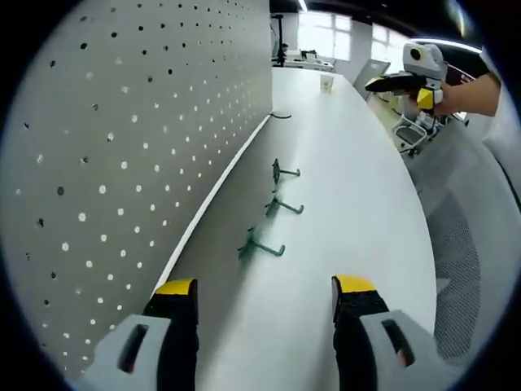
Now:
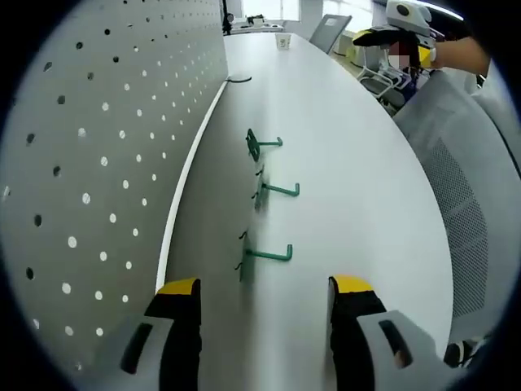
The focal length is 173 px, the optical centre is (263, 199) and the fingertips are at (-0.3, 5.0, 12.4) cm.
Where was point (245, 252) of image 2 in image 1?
[249, 240]
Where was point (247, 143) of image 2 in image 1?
[273, 169]
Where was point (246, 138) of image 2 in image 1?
[272, 165]
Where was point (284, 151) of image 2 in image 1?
[300, 180]
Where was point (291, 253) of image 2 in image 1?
[282, 251]
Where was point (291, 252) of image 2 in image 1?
[282, 251]
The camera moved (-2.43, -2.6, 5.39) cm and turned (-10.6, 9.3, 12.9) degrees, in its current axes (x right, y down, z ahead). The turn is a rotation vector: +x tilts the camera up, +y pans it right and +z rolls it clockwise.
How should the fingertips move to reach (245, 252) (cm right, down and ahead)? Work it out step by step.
Same point in image 1: (249, 240)
Lens distortion: small
Corrected for the turn = (249, 240) rotated by (10.6, -9.3, -12.9) degrees = (227, 213)
Disparity in y = 213 − 252 = -39 px
Pixels from centre = 213 − 199 = 14 px
Depth = (focal length × move down − pixels from centre × move ahead) / disparity = (173 × (-2.6) − 14 × 5.39) / (-39) = (-449.8 − 75.46) / (-39) = -525.26 / (-39) = 13.5 cm
Right of the camera ≈ -1.5 cm
Down from the camera ≈ 4.3 cm
From the fingertips = (right, down, depth) − fingertips = (-1.5, 4.3, 13.5) − (-0.3, 5.0, 12.4) = (-1.2, -0.7, 1.1) cm
Between the fingers? maybe
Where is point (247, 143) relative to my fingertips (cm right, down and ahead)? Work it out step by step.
Same point in image 1: (273, 169)
Lens distortion: small
Corrected for the turn = (273, 169) rotated by (10.6, -9.3, -12.9) degrees = (234, 136)
Disparity in x = 234 − 247 = -13 px
Pixels from centre = 234 − 263 = -29 px
Depth = (focal length × move right − pixels from centre × move ahead) / disparity = (173 × (-2.43) − (-29) × 5.39) / (-13) = (-420.39 − (-156.31)) / (-13) = -264.08 / (-13) = 20.3 cm
Right of the camera ≈ -1.9 cm
Down from the camera ≈ -6.8 cm
From the fingertips = (right, down, depth) − fingertips = (-1.9, -6.8, 20.3) − (-0.3, 5.0, 12.4) = (-1.6, -11.8, 7.9) cm
Between the fingers? no
